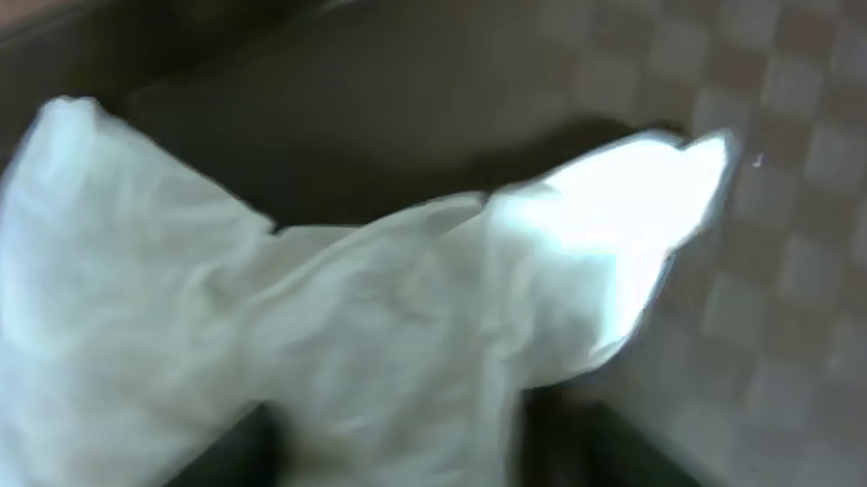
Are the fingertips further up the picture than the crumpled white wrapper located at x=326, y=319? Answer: No.
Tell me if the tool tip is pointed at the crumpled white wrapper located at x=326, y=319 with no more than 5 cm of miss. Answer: yes
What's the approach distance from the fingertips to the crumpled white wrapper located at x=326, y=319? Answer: It's 11 mm.
